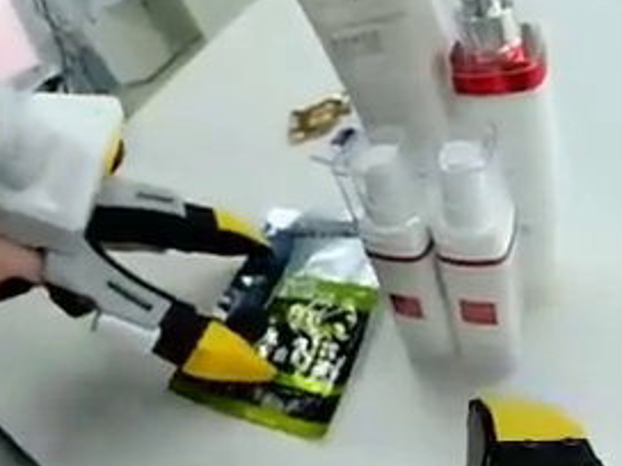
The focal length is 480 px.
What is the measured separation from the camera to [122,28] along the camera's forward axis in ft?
10.798

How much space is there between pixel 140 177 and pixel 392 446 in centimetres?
44.2

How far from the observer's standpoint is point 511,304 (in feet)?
0.588

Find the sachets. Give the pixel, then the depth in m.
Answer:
(305,320), 0.281 m

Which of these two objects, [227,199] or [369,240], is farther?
[227,199]

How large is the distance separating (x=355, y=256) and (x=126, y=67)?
3662 mm

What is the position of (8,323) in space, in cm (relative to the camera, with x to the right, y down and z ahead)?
(-30.5, 10.0, 42.3)

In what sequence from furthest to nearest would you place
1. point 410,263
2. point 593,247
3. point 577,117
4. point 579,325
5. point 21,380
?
point 21,380 → point 577,117 → point 593,247 → point 579,325 → point 410,263

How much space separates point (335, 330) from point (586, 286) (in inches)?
5.55

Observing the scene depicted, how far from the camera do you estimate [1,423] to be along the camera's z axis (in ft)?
1.028

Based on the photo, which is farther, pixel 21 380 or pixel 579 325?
pixel 21 380

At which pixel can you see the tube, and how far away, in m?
(360,23), 0.181 m

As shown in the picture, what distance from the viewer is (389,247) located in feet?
0.589

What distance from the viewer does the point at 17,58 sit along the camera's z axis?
64.9 centimetres

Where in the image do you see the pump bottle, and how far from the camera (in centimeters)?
(495, 81), 16.1 centimeters

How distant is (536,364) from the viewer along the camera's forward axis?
208 mm

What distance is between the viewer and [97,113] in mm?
209

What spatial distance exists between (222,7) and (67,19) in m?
1.470

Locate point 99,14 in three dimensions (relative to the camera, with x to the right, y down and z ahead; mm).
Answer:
(-1539, -1655, 3131)

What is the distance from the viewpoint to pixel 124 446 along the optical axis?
26.3cm
